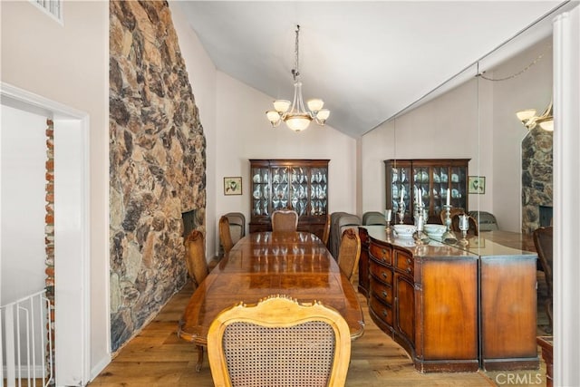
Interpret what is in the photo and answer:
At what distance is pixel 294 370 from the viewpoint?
1.07m

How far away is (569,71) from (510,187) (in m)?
1.35

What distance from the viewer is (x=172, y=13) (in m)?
4.27

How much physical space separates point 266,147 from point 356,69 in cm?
346

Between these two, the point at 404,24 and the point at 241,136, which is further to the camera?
the point at 241,136

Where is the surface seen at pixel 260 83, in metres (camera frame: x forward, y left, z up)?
(6.10, 0.58, 2.15)

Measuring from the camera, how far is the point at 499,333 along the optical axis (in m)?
2.34

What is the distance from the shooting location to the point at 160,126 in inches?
150

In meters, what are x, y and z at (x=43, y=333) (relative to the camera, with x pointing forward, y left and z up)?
(2.51, 1.99, -1.13)

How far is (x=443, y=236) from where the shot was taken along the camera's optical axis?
300cm

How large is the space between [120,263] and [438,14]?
3.29m

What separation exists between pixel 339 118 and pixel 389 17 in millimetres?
3280

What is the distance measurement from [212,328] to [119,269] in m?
2.24

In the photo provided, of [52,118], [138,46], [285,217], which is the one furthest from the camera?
[285,217]

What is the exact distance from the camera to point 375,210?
5.59m

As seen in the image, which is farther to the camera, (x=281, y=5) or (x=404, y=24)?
(x=281, y=5)

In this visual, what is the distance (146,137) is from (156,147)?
11.1 inches

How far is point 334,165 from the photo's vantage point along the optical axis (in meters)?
6.74

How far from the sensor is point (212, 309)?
1.68m

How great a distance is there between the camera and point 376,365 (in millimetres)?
2527

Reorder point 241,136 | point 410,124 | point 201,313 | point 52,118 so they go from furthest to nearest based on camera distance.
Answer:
point 241,136 > point 410,124 > point 52,118 > point 201,313

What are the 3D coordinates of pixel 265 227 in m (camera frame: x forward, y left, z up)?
(6.32, 0.49, -0.70)

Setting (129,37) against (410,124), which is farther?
(410,124)
